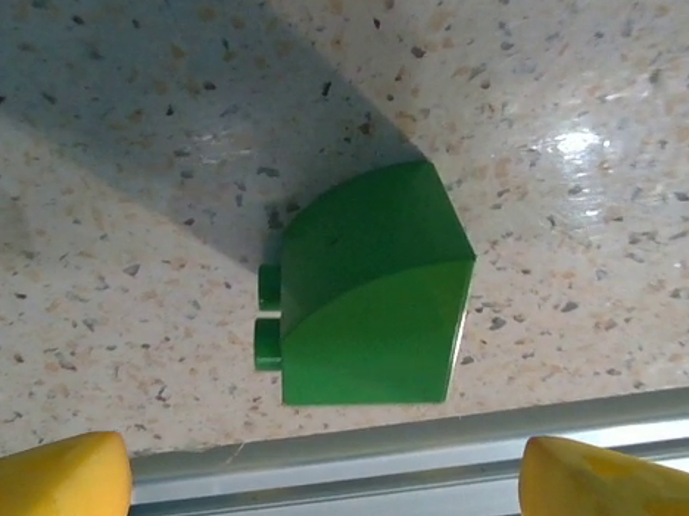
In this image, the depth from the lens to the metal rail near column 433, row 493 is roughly 17 centimeters.
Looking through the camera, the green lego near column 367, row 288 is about 9 centimeters away.
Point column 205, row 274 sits 12 centimeters from the camera.
